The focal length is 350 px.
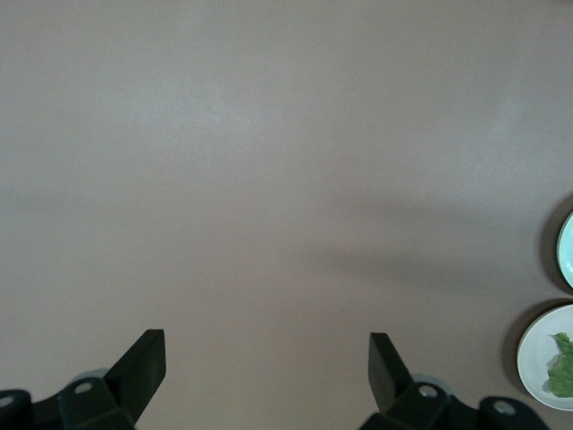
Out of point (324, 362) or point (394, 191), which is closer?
point (394, 191)

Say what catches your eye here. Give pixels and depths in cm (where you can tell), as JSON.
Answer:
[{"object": "beige-pink plate", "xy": [535, 357], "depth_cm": 60.1}, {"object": "lettuce", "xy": [564, 365]}]

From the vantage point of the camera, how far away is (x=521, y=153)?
21.87 inches

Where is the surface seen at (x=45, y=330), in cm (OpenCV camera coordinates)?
(-45.9, 20.9, 64.6)

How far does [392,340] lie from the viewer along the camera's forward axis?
2.022 ft

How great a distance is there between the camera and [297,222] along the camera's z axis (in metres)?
0.590

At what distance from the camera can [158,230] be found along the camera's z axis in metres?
0.604

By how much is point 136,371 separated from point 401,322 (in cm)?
56.2

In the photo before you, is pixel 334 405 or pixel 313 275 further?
pixel 334 405

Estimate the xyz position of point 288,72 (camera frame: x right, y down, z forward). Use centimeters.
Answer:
(-0.1, -23.4, 55.2)

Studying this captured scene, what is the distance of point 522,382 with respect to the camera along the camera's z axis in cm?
58.8

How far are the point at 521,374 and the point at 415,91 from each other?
0.510 metres

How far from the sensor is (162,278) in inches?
24.34

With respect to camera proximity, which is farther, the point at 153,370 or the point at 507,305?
the point at 507,305

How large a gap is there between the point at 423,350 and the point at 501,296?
0.538 feet

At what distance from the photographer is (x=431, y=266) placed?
0.591 metres

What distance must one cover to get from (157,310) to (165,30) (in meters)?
0.475

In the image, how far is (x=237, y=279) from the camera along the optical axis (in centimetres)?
61.2
